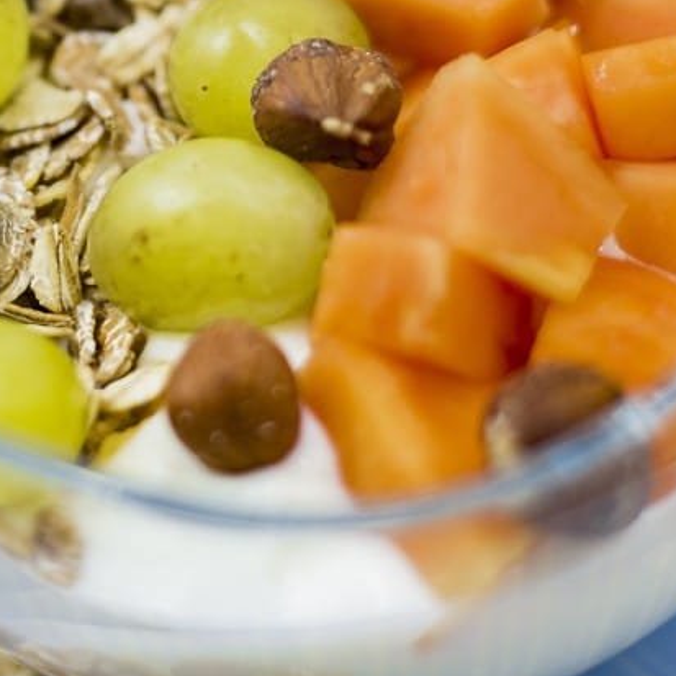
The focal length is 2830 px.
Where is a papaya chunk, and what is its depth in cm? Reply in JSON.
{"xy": [496, 184], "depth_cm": 25.1}
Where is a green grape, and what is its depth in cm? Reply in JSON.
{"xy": [210, 236], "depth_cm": 25.8}
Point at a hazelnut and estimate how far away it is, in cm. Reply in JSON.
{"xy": [552, 419], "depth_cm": 23.5}
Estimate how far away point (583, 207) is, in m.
0.254
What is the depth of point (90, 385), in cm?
26.3
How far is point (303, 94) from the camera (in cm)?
25.9
